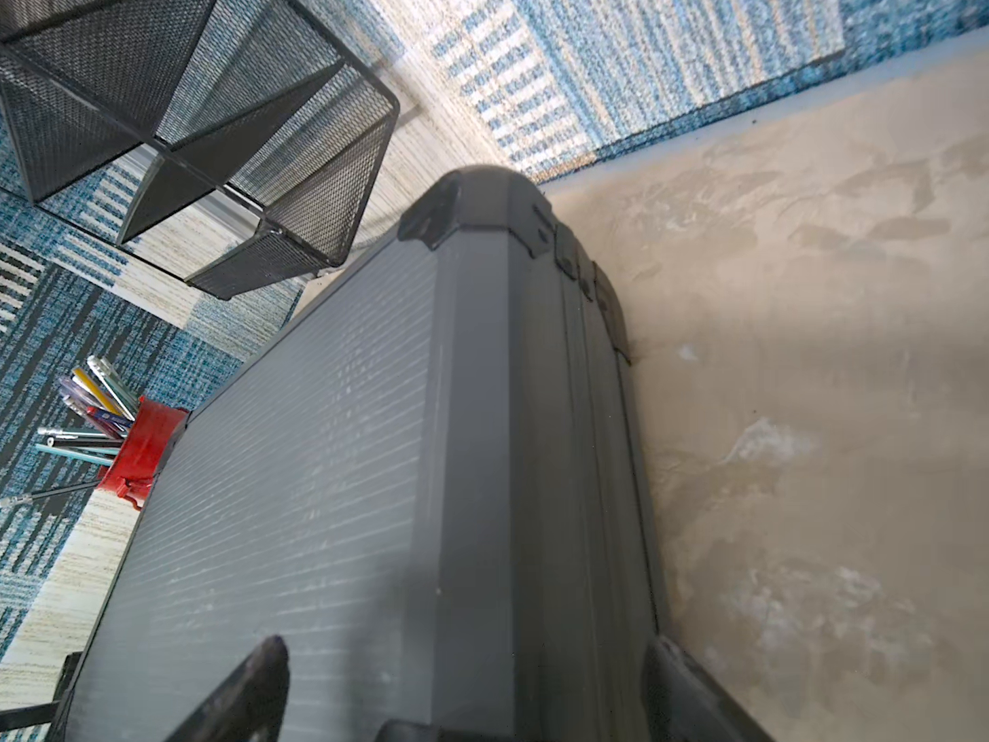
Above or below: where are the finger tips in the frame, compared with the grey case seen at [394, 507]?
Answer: below
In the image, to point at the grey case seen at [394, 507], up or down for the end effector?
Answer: up
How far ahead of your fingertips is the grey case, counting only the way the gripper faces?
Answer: approx. 2.9 cm
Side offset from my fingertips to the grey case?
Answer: 1.9 cm to the left
